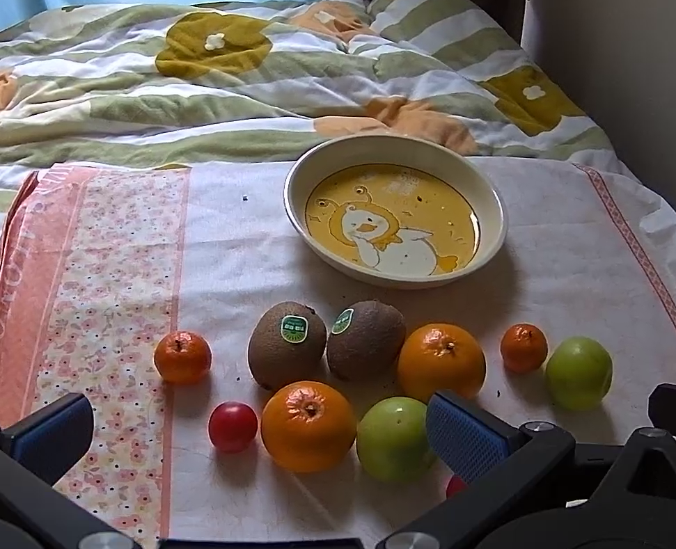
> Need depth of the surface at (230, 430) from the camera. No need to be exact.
Estimated at 31 cm.
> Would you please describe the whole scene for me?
Various fruits, including oranges, kiwis and green round fruits, are laid out on a pale printed cloth in front of a gripper. A shallow cream dish with a yellow cartoon duck design sits behind them. In the background is a rumpled duvet with green stripes and large flowers.
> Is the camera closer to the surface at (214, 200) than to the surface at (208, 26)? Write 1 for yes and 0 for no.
1
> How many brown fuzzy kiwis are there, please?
There are two brown kiwis.
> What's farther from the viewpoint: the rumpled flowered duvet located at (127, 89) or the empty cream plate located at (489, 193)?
The more distant is the rumpled flowered duvet.
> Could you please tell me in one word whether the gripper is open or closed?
Open
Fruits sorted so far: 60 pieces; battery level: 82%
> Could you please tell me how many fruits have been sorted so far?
60 pieces
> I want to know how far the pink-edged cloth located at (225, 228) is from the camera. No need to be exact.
Depth: 46 cm.
